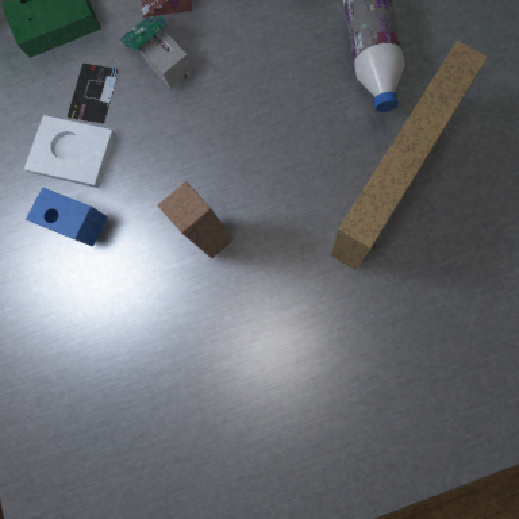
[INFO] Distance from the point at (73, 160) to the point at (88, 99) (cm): 10
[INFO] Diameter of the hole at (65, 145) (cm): 4
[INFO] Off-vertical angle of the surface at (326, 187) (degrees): 90
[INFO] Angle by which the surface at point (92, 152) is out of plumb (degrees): 90
